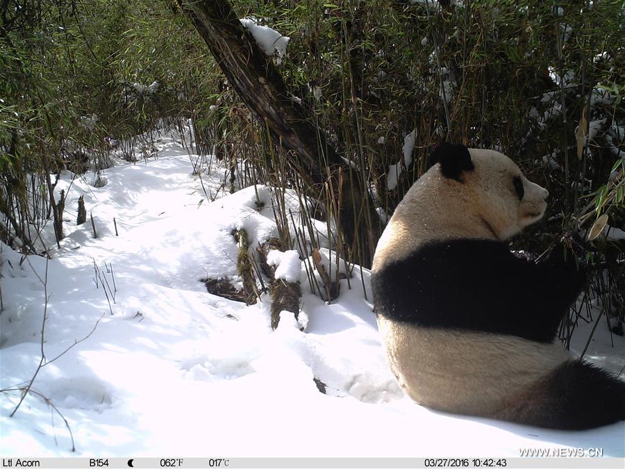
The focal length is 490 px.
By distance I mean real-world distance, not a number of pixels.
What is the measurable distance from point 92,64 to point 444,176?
5.52 meters

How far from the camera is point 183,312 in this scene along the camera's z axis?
9.67 feet

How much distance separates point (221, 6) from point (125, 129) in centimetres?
465

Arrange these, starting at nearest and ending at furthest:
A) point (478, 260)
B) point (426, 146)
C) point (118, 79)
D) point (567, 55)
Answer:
point (478, 260) → point (567, 55) → point (426, 146) → point (118, 79)

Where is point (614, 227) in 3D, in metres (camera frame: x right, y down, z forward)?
(1.68, -0.04, 2.73)

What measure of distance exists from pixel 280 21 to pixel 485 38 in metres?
1.25

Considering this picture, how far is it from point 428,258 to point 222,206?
257 cm

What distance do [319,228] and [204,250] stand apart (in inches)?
35.4

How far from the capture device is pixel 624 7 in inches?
79.7

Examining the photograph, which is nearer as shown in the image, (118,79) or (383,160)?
(383,160)

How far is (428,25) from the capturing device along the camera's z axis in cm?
261

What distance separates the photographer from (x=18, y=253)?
133 inches

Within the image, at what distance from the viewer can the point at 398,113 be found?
307cm

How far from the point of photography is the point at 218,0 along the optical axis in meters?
2.90

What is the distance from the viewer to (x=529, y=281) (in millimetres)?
2041

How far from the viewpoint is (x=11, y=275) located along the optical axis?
124 inches

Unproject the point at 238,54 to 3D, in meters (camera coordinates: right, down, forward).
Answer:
(-0.44, -1.07, 2.94)

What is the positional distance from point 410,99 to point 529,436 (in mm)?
2060

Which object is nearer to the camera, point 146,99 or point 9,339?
point 9,339

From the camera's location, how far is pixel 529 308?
2.06 metres

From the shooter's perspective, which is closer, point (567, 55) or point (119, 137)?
point (567, 55)

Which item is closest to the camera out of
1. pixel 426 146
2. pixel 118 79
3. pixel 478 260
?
pixel 478 260

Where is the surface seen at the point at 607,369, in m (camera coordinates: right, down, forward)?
(1.74, 0.79, 2.89)
